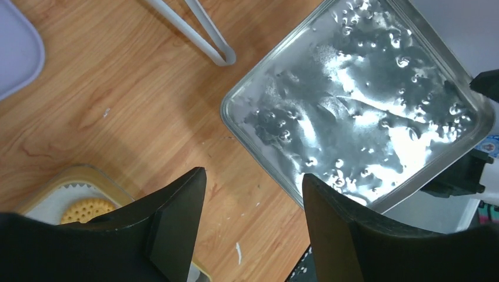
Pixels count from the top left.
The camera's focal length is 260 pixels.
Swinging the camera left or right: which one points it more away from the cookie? Right
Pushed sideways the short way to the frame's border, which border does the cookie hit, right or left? Left
